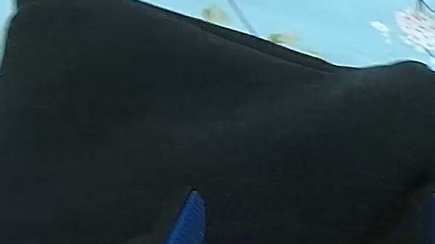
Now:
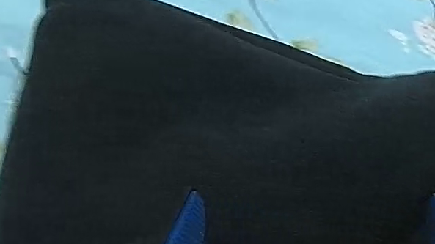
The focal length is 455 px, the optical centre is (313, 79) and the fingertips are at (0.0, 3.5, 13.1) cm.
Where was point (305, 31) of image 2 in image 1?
[284, 24]
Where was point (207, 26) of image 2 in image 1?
[179, 21]
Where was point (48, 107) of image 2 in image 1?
[26, 106]
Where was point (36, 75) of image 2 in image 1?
[9, 75]
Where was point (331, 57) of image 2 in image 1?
[308, 50]
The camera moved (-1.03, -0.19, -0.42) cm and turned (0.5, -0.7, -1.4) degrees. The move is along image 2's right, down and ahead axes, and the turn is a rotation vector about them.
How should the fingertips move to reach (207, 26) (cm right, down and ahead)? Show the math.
Same point in image 1: (179, 21)
Lens distortion: too large to triangulate
Depth ≈ 19.7 cm
Right of the camera ≈ -4.7 cm
Down from the camera ≈ -2.4 cm
From the fingertips = (right, down, depth) − fingertips = (-4.7, -2.4, 19.7) − (0.0, 3.5, 13.1) = (-4.7, -5.9, 6.6) cm
Would the fingertips close on that exact spot? no
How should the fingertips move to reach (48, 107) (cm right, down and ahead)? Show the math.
Same point in image 1: (26, 106)
Lens distortion: too large to triangulate
Depth ≈ 15.1 cm
Right of the camera ≈ -10.1 cm
Down from the camera ≈ 1.1 cm
From the fingertips = (right, down, depth) − fingertips = (-10.1, 1.1, 15.1) − (0.0, 3.5, 13.1) = (-10.1, -2.4, 2.0) cm
Would the fingertips close on that exact spot? no
